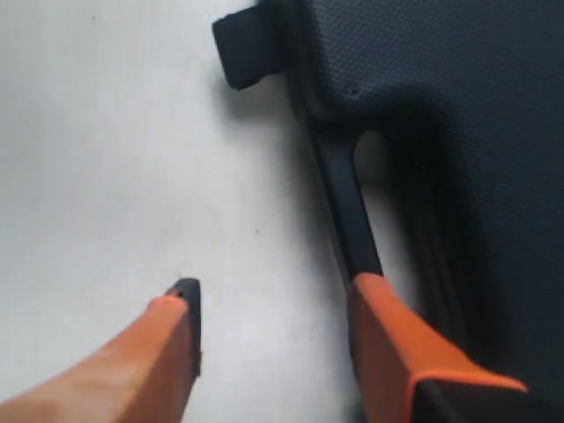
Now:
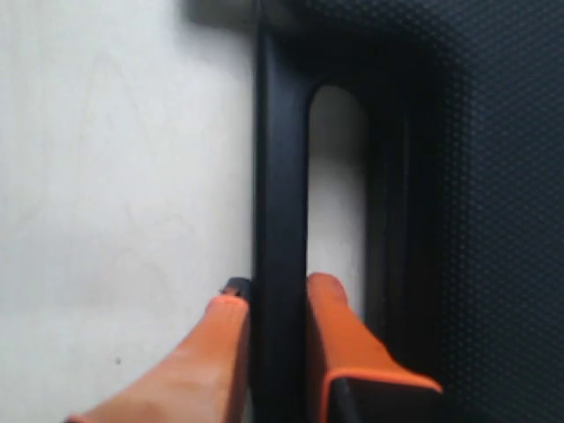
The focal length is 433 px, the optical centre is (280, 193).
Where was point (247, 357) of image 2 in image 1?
on the gripper
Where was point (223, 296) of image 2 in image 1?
on the gripper
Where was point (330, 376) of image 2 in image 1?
on the gripper
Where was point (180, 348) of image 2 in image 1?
on the gripper
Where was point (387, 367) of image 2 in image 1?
on the gripper
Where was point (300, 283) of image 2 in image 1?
on the gripper
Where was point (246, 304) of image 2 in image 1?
on the gripper
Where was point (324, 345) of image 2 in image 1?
on the gripper
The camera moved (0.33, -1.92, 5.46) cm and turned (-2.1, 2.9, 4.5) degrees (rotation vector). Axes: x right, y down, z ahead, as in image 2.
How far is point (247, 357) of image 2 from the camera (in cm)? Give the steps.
Match in image 1: it moves with the camera, so can't triangulate
Depth by eye: about 9.9 cm
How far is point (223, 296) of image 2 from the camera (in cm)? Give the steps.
Match in image 1: it moves with the camera, so can't triangulate
Depth by eye: about 10.2 cm
